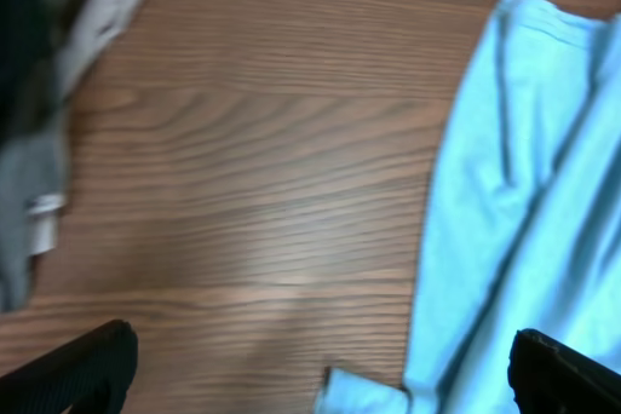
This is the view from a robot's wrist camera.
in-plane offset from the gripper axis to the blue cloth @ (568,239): right by 7.1in and down by 3.1in
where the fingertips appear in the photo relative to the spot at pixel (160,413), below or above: above
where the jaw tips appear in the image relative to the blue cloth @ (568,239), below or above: below
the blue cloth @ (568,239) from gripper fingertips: 10.5in
